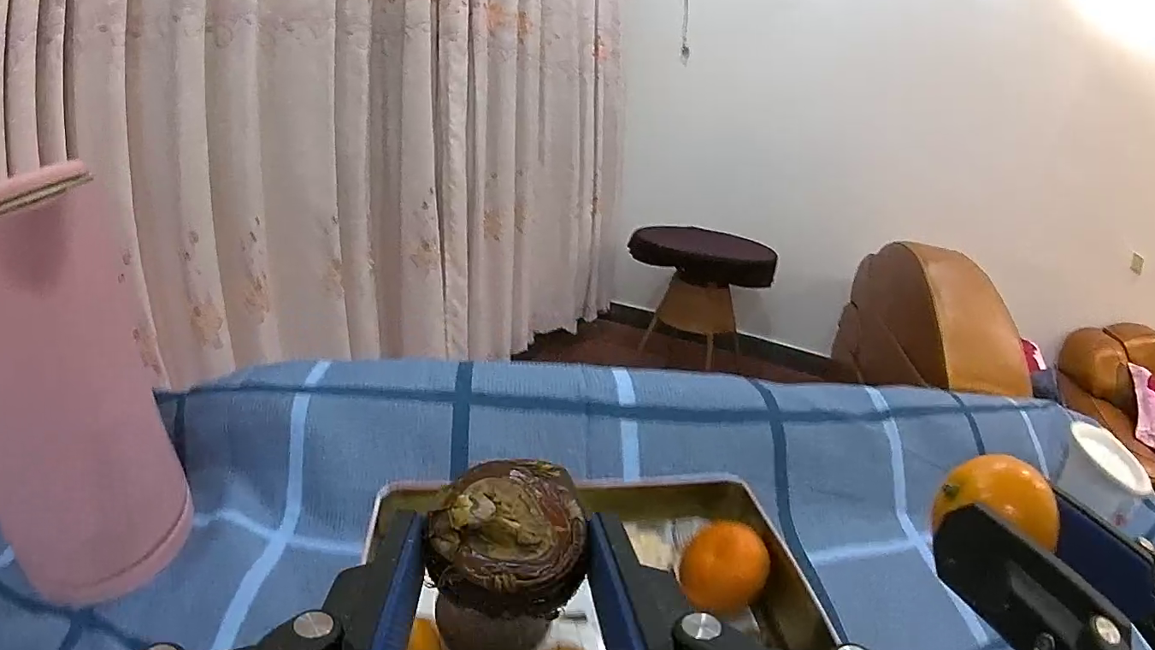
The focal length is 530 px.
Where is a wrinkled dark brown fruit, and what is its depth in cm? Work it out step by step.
Pixel: (507, 528)
Edges: (427, 538), (586, 538)
Size in the image = 586 − 427 = 159 px
Physical size ≈ 3.4 cm
Depth = focal length × physical size / size in the image = 530 × 3.4 / 159 = 11.3 cm
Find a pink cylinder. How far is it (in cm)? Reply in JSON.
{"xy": [56, 385], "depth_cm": 18.4}
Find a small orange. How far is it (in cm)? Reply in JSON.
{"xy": [726, 563], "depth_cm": 22.9}
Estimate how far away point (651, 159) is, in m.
2.277
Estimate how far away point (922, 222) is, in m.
1.728
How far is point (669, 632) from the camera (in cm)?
7.6
